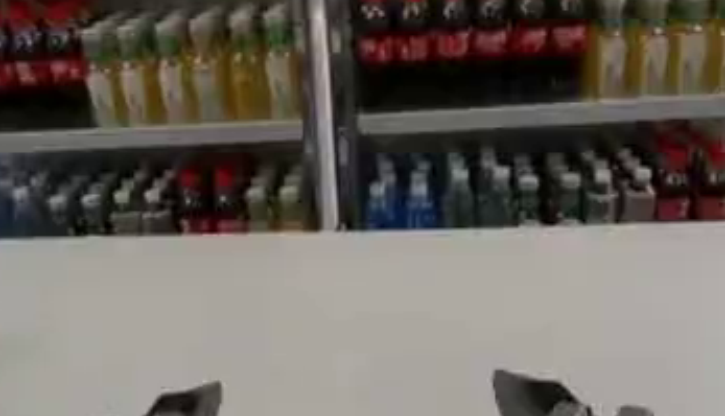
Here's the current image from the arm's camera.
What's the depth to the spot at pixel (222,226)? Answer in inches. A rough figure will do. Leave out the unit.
57

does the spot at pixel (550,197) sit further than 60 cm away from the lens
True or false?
true

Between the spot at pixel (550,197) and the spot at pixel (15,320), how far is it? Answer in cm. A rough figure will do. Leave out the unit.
110

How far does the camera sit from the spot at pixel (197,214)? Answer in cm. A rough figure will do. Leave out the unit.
144

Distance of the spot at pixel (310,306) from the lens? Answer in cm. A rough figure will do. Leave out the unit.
55

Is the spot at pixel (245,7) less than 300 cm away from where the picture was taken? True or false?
true

